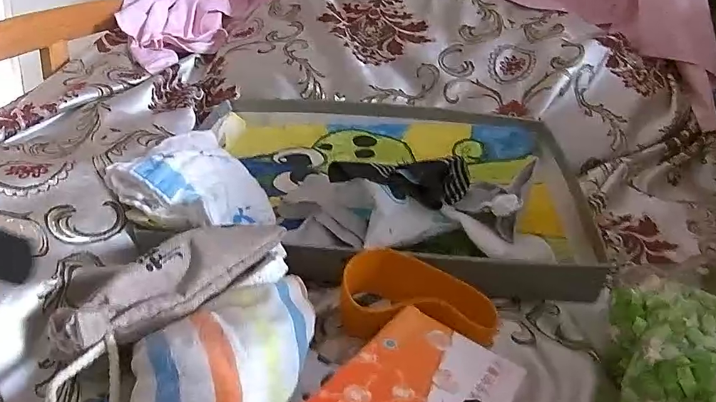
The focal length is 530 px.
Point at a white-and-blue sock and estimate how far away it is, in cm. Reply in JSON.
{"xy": [192, 188], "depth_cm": 38.2}
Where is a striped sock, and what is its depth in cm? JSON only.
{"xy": [220, 373], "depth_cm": 21.1}
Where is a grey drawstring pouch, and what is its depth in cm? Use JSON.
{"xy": [177, 281], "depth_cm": 28.5}
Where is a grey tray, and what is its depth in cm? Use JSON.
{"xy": [580, 202], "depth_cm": 38.9}
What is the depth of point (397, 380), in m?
0.24
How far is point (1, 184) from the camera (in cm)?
35.1
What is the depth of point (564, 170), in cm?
43.2
